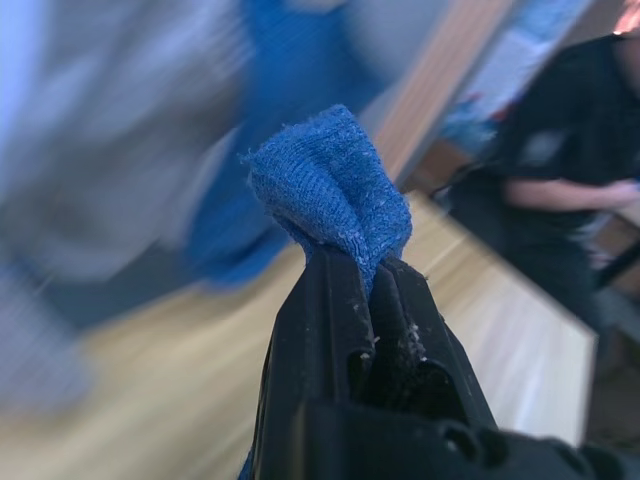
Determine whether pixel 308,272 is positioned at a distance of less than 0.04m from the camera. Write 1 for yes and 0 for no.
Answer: 0
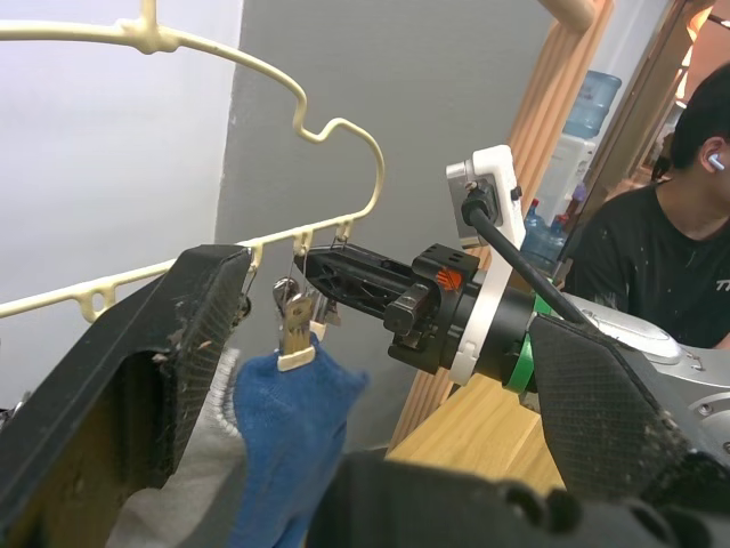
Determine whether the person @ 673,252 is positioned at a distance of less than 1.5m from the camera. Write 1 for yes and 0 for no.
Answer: 1
